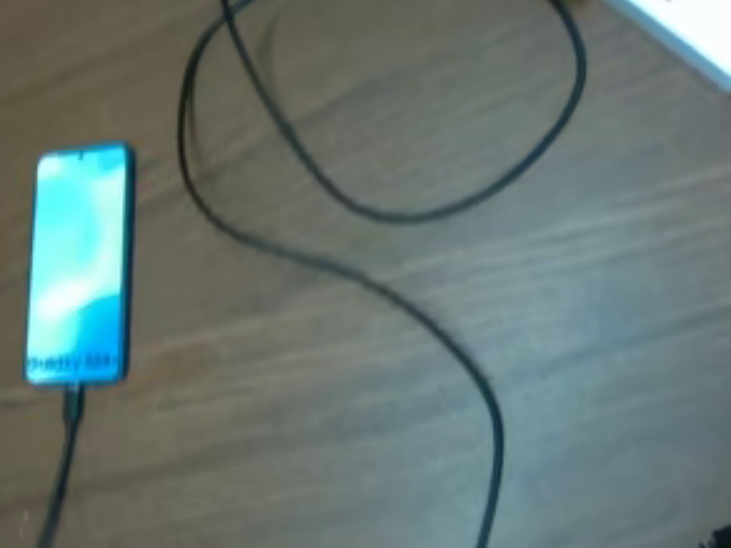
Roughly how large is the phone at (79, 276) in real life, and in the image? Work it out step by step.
Real span ~ 15.8 cm
Endpoints: (76, 382), (83, 147)
Apparent span = sqrt((83 - 76)**2 + (382 - 147)**2) = 235 px
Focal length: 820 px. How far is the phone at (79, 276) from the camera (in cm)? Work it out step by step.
Distance from the camera = focal length * real span / apparent span = 820 * 15.8 / 235 = 55.1 cm
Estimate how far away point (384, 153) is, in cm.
48.8
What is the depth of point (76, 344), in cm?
52.2
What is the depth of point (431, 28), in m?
0.493
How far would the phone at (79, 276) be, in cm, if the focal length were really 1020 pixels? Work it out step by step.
Distance from the camera = focal length * real span / apparent span = 1020 * 15.8 / 235 = 68.6 cm
